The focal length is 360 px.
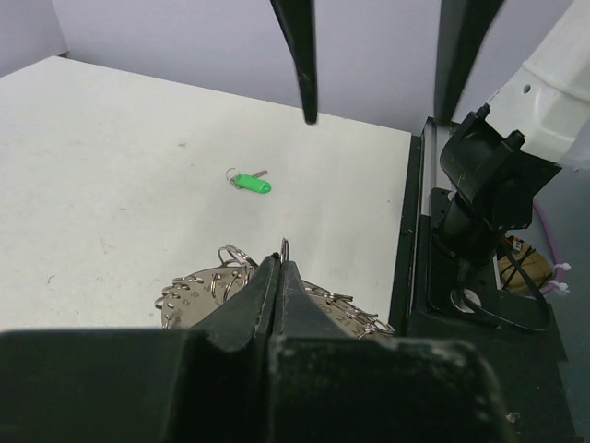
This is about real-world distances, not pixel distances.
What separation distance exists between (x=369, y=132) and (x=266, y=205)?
0.251 m

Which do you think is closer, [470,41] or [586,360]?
[470,41]

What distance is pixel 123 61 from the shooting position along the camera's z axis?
729mm

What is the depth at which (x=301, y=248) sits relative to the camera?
15.60 inches

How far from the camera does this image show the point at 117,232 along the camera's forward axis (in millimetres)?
390

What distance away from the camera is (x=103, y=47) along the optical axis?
72.2cm

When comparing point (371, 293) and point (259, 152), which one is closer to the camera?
point (371, 293)

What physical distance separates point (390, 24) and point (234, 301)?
58.8 centimetres

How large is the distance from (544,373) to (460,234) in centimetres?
14.3

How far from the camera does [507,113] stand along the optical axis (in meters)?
0.294

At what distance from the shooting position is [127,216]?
0.408 metres

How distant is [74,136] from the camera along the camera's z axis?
513 millimetres

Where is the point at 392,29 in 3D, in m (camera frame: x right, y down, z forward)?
(0.154, -0.305, 0.559)

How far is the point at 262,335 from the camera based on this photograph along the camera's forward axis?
0.244ft

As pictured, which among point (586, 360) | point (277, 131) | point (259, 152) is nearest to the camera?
point (586, 360)

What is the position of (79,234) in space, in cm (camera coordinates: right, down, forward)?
(-22.7, 1.0, 38.3)

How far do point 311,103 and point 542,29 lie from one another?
0.532m
